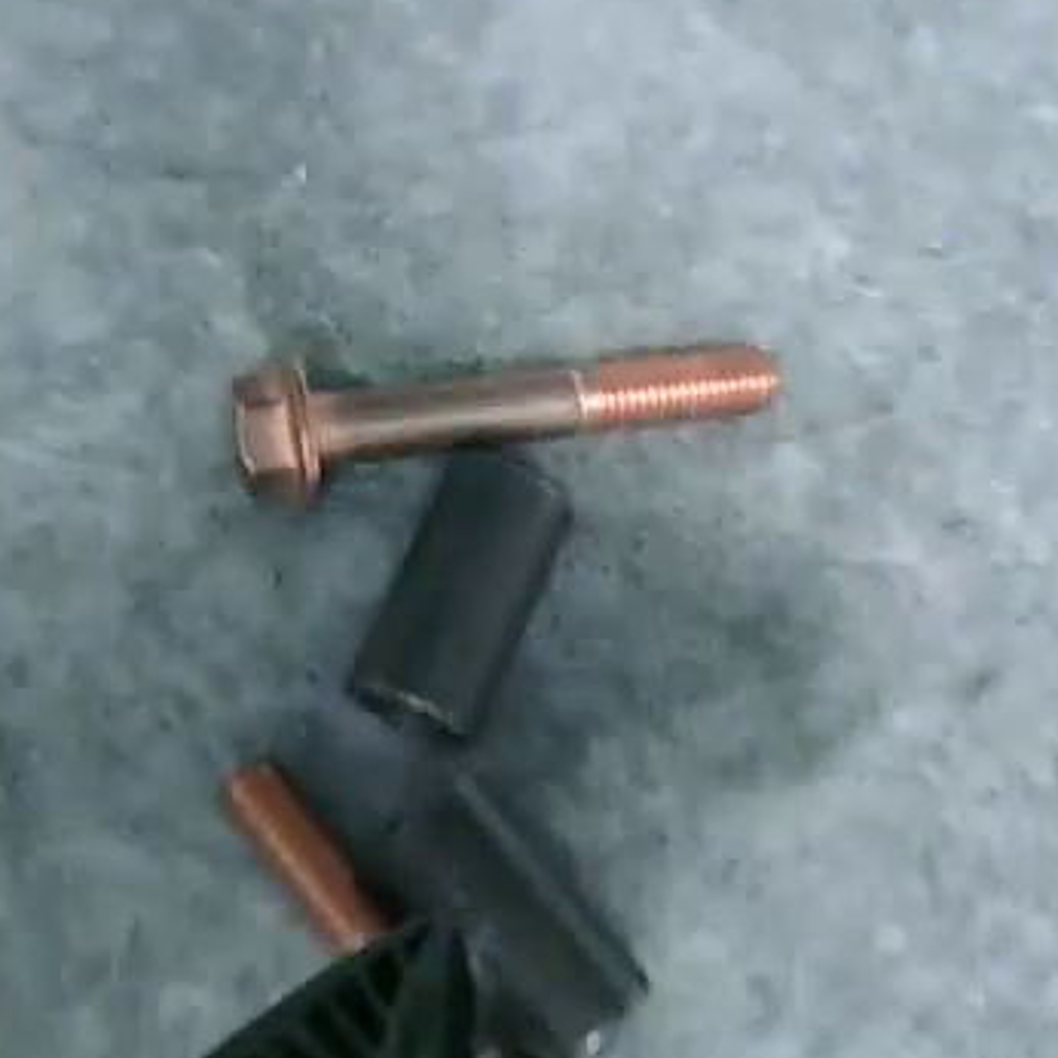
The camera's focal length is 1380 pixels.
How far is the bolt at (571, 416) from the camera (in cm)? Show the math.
True span ≈ 7.3 cm
Endpoints: (233, 435), (768, 406)
Span in pixels = √((768 − 233)² + (435 − 406)²) = 536 px
Distance from the camera = focal length × true span ÷ span in pixels = 1380 × 7.3 ÷ 536 = 18.8 cm
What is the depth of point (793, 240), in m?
0.205
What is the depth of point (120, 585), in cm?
17.7
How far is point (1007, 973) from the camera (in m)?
0.181
